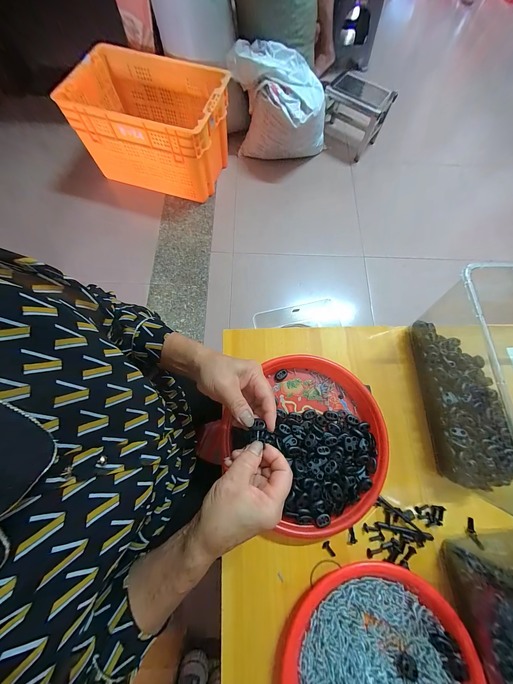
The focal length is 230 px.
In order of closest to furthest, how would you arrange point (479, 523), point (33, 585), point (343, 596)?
point (33, 585)
point (343, 596)
point (479, 523)

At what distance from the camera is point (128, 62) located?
3.165 feet

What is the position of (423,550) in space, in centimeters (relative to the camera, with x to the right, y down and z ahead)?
(22.9, 28.7, 31.5)

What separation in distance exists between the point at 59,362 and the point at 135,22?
1.531m

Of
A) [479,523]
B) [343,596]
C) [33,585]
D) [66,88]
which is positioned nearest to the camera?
[33,585]

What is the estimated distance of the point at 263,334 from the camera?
1.341ft

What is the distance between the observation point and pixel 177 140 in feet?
2.810

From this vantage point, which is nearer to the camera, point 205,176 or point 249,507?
point 249,507

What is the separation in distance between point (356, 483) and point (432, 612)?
0.165m

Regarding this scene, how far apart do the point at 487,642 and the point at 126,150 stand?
5.163ft

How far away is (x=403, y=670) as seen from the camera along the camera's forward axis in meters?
0.272

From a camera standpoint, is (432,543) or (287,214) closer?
(432,543)

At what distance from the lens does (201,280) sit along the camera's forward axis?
3.293 feet

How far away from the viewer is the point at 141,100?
109.3 cm

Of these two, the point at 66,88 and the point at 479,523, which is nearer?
the point at 479,523

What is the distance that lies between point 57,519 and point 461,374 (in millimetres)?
516

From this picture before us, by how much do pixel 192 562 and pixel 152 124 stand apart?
1.212 m

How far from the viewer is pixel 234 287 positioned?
1222mm

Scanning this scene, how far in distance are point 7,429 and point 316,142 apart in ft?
5.325

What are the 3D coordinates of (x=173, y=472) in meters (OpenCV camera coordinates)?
(-0.123, 0.194, 0.342)

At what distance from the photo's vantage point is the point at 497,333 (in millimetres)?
424

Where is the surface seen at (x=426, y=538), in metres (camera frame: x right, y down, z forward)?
(0.237, 0.273, 0.320)

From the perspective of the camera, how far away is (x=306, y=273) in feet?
3.701
